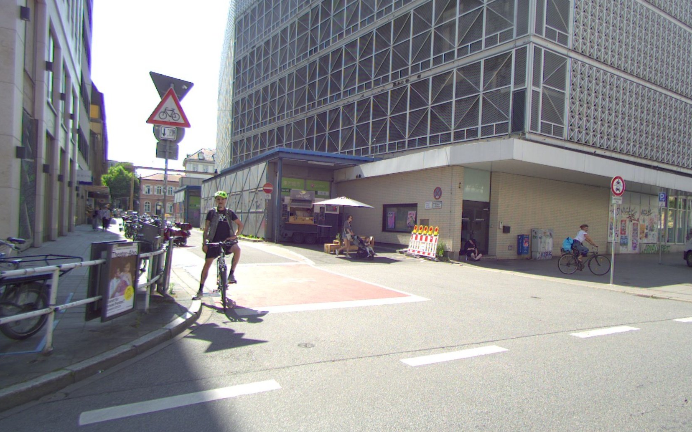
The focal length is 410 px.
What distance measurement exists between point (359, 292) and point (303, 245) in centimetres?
1198

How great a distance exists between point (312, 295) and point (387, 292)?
5.51ft

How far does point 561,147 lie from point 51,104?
21.1 metres

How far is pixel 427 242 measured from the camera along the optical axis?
17.9m

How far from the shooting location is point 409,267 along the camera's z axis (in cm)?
1355

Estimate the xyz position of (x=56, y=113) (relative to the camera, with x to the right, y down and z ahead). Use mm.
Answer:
(-12023, -4069, 17457)

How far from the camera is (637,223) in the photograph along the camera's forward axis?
81.7ft

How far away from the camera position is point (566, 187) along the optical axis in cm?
2132

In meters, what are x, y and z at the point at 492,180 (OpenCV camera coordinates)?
(6.78, -1.57, 18.95)

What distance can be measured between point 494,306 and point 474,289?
1901 mm

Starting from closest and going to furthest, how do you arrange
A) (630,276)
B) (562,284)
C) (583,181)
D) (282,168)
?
(562,284) → (630,276) → (583,181) → (282,168)

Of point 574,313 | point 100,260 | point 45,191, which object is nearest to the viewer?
point 100,260

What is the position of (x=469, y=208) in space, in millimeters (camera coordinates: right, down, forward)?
(5624, -354, 18661)

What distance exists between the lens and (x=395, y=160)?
20.6 m

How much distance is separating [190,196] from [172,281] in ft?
160

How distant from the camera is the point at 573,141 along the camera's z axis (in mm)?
20116

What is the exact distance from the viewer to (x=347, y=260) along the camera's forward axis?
14858 millimetres

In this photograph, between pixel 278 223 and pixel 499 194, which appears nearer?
pixel 499 194

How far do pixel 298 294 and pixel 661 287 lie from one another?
996 centimetres

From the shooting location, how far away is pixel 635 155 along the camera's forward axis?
905 inches

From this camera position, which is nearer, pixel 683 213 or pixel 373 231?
pixel 373 231

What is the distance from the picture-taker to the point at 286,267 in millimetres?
12677

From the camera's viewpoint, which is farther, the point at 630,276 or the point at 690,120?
the point at 690,120
